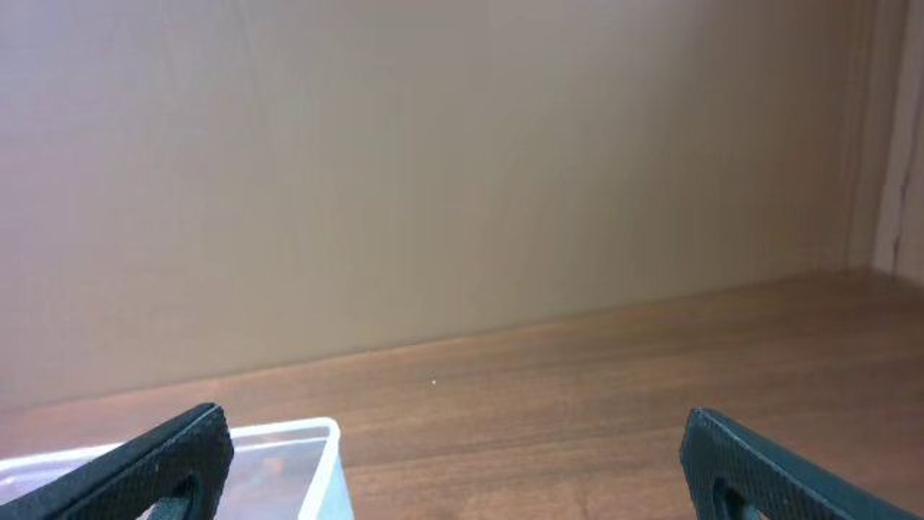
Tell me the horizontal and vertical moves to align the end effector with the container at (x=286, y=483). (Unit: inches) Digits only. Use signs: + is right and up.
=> (-5.5, -9.9)
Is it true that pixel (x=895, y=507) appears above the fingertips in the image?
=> no
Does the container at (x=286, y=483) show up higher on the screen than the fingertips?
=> no
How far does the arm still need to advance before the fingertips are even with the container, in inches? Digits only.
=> 7.6
